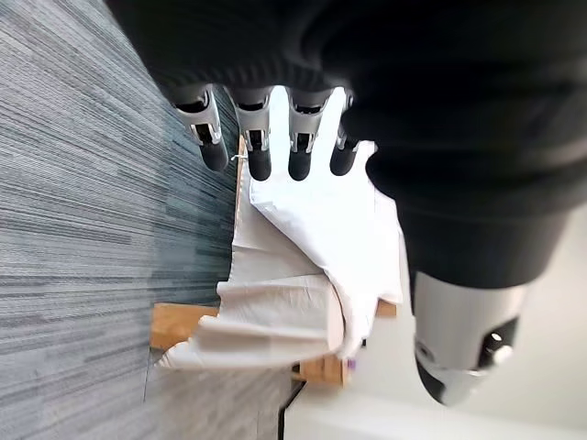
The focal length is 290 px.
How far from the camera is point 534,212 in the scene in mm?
57

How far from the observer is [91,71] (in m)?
0.695

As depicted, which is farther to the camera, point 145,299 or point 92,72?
point 145,299

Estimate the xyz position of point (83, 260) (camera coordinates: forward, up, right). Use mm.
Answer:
(689, -58, -516)

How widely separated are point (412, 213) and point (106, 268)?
858mm

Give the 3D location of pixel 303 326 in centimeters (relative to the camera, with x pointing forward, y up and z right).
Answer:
(76.4, -24.1, 0.9)

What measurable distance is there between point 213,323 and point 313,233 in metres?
0.354

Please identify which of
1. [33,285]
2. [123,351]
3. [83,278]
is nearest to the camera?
[33,285]

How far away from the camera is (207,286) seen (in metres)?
1.138

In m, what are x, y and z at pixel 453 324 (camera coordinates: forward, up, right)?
(0.080, -0.024, 0.043)

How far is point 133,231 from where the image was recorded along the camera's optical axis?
817 millimetres

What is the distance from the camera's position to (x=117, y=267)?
77.2 centimetres

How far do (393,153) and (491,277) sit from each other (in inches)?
1.46

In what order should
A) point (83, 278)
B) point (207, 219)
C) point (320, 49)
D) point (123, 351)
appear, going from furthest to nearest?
point (207, 219) > point (123, 351) > point (83, 278) > point (320, 49)

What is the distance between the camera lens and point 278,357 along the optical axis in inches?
30.21

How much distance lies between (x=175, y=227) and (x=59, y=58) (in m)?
0.510

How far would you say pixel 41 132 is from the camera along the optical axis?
60.0 cm

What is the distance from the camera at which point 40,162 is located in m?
0.601

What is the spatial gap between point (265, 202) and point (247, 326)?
1.095ft

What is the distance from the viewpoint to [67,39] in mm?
639

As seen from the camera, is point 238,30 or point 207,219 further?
point 207,219

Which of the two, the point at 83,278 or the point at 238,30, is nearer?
the point at 238,30

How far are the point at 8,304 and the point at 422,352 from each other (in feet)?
2.505
